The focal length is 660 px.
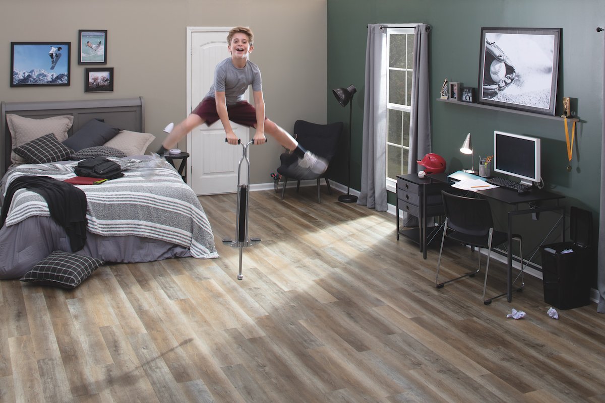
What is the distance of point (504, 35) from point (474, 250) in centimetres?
201

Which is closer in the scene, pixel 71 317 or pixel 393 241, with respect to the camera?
pixel 71 317

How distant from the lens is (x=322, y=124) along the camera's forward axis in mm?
8758

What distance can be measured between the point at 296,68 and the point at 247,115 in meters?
5.20

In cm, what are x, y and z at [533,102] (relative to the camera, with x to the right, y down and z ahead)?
(190, -82, 546)

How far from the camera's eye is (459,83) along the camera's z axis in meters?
6.26

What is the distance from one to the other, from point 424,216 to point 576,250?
4.84 ft

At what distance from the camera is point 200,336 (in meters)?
4.52

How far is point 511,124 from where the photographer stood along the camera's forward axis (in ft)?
19.1

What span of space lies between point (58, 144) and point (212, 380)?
13.7ft

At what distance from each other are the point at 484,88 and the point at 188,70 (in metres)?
3.80

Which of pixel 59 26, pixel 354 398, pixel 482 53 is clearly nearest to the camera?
pixel 354 398

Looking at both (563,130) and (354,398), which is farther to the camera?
(563,130)

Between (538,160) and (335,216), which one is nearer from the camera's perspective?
(538,160)

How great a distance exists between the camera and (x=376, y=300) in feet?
17.0

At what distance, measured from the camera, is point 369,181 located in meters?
7.83

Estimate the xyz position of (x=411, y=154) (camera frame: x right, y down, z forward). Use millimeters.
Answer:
(1140, -487, 6914)

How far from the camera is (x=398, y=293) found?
17.5ft

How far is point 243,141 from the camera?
870cm

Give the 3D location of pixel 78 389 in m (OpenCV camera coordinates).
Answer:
(-1.28, 1.08, 3.80)

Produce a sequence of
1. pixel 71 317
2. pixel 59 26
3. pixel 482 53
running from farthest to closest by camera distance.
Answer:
pixel 59 26, pixel 482 53, pixel 71 317

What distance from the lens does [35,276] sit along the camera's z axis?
5289mm

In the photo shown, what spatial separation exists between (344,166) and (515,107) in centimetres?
331
